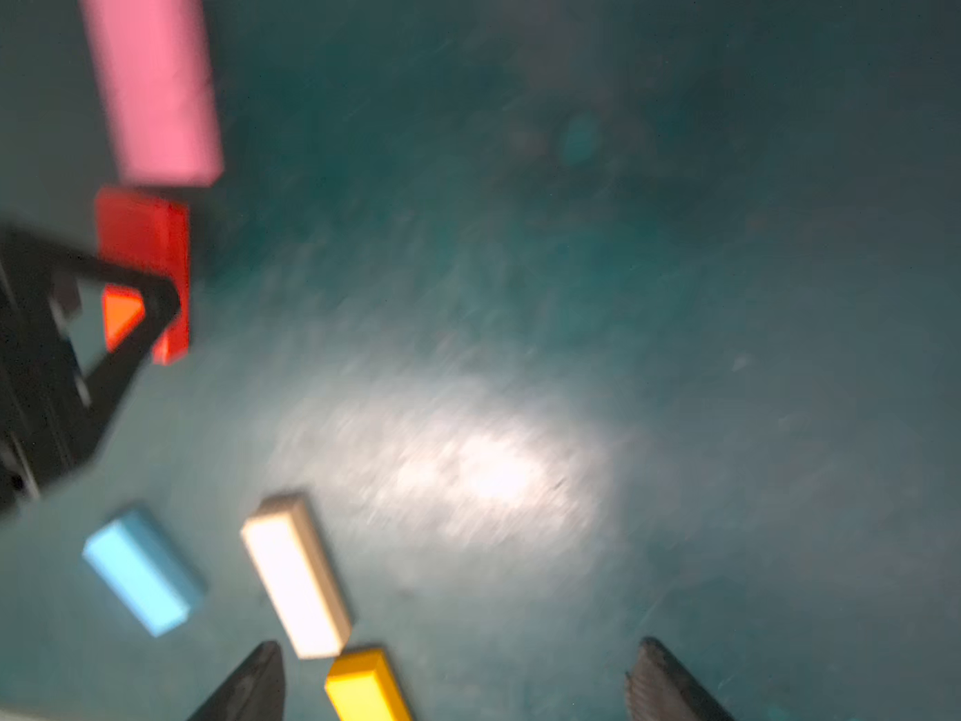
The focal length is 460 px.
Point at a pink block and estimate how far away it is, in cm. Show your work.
Pixel: (148, 36)
Endpoints: (104, 98), (211, 82)
Apparent size = sqrt((211 - 104)^2 + (98 - 82)^2) = 108 px
True size: about 3.8 cm
Depth = focal length * true size / apparent size = 460 * 3.8 / 108 = 16.2 cm
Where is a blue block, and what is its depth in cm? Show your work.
Pixel: (130, 556)
Endpoints: (106, 525), (186, 618)
Apparent size = sqrt((186 - 106)^2 + (618 - 525)^2) = 123 px
True size: about 6.1 cm
Depth = focal length * true size / apparent size = 460 * 6.1 / 123 = 22.8 cm
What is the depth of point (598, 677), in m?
0.234
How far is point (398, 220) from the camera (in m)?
0.180
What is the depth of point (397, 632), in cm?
24.6
